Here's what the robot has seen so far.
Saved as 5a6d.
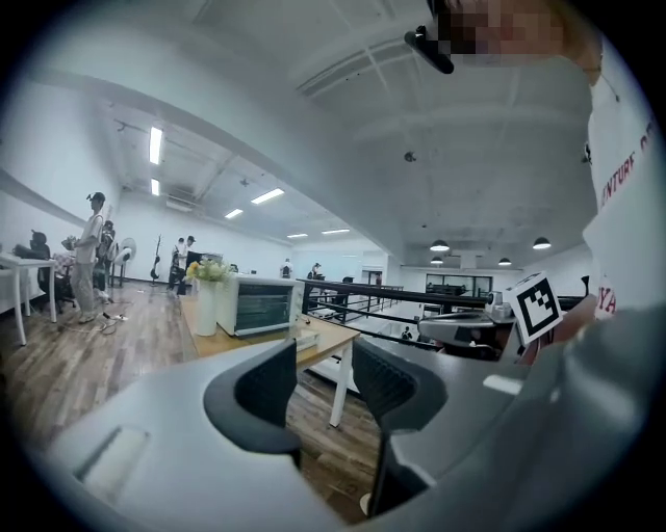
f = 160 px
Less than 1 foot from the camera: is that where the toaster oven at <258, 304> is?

no

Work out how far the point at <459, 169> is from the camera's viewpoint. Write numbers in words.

eight feet

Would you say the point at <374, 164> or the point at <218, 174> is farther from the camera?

the point at <218, 174>

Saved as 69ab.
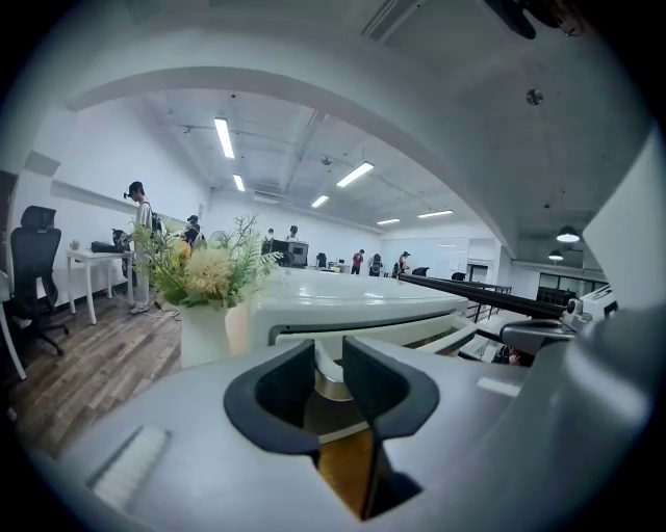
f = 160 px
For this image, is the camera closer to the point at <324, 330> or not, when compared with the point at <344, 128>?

yes

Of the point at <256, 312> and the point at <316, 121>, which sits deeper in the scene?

the point at <316, 121>

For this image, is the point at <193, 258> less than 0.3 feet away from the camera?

no

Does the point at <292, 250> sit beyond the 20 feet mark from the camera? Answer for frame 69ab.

no

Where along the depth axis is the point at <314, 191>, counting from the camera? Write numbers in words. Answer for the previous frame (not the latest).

six feet

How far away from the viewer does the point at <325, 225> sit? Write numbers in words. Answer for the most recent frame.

nineteen feet

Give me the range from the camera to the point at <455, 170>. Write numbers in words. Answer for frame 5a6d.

eight feet

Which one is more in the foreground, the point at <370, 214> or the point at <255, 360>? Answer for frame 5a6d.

the point at <255, 360>

